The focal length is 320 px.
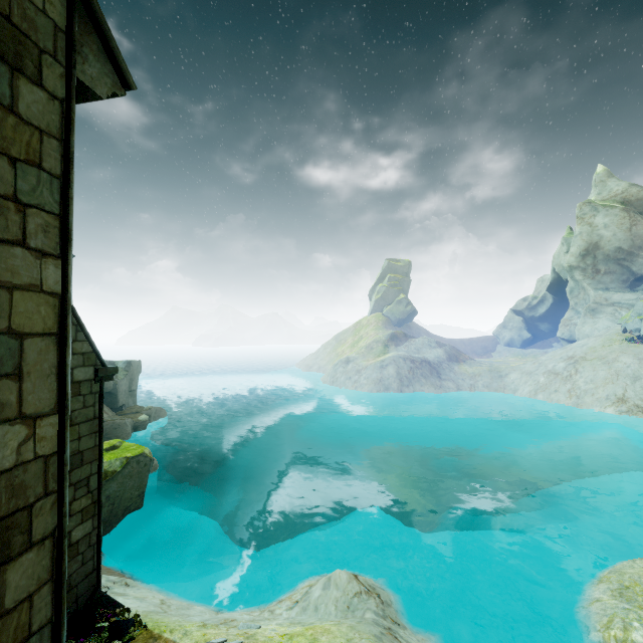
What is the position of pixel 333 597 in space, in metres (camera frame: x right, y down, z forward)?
(0.30, 7.20, 8.40)

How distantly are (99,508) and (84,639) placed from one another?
7.27ft

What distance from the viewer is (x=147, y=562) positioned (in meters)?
11.6

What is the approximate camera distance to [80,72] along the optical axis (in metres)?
2.60

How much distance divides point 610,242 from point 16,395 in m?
61.9

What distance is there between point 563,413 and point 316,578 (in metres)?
33.5

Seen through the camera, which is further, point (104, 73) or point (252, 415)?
point (252, 415)

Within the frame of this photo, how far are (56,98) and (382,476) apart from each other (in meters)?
33.9

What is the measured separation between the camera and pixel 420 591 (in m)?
9.72

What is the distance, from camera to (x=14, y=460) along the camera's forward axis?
2.07m

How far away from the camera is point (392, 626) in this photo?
7770mm

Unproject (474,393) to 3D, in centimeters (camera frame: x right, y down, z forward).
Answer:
(1966, 922, 4125)

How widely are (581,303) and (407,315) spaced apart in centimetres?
2936

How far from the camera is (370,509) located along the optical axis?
47.3ft

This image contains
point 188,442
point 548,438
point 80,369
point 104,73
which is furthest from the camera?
point 188,442

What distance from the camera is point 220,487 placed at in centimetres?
3247

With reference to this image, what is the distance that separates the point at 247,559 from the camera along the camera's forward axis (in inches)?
499

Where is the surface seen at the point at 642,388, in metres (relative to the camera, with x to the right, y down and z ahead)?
(29.53, 6.15, 29.58)

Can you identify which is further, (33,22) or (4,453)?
(33,22)

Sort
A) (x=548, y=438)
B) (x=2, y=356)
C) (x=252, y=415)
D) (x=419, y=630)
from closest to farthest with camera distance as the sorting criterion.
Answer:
(x=2, y=356) → (x=419, y=630) → (x=548, y=438) → (x=252, y=415)

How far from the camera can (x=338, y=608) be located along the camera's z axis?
821 centimetres

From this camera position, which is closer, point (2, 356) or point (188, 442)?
point (2, 356)

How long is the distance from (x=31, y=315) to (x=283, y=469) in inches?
1451
